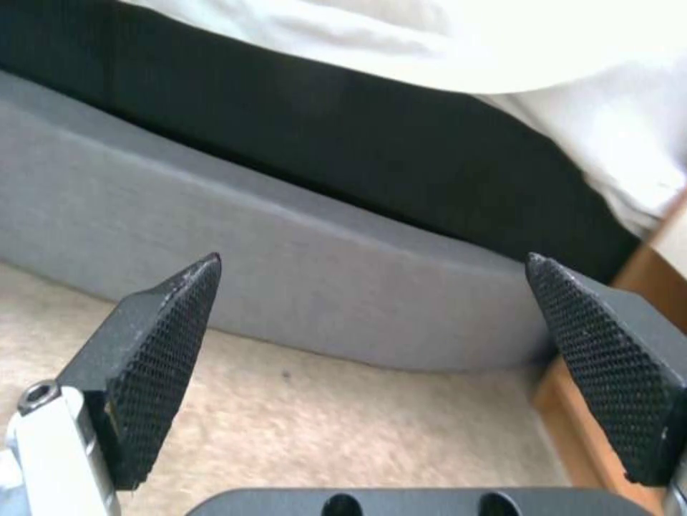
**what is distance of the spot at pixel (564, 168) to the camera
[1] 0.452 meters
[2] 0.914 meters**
[1]

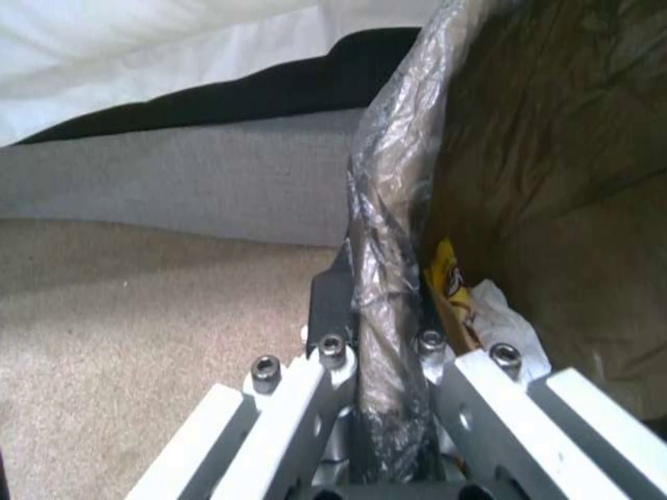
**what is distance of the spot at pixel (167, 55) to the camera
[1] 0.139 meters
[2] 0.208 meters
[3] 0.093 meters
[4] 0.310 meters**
[4]

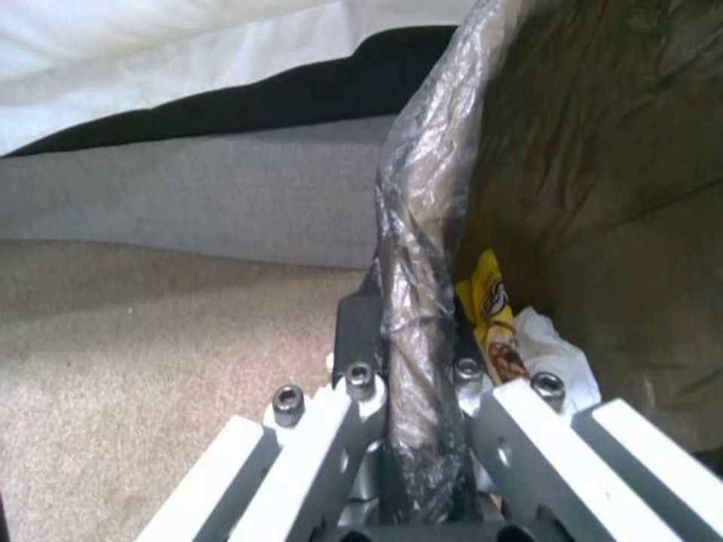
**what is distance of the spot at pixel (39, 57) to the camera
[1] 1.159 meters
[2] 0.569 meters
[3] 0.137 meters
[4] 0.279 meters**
[4]

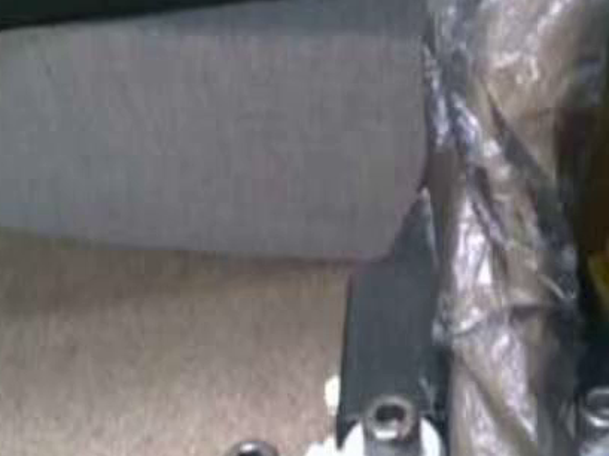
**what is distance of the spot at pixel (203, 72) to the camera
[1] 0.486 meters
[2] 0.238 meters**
[1]

